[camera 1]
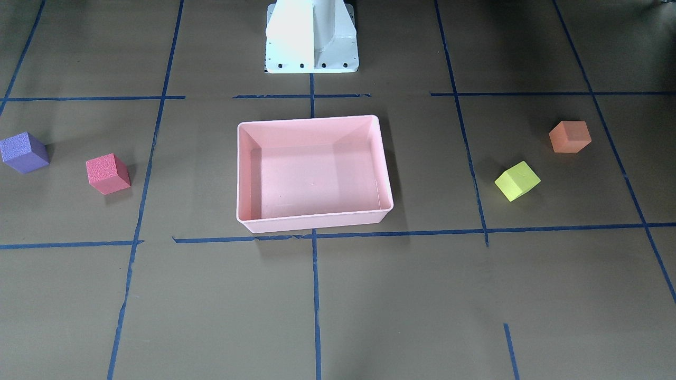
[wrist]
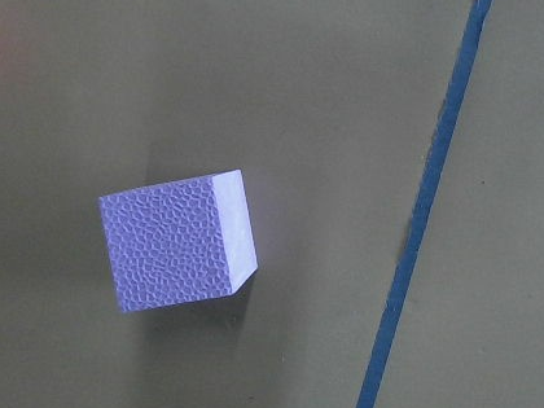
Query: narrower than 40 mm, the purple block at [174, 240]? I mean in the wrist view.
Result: no
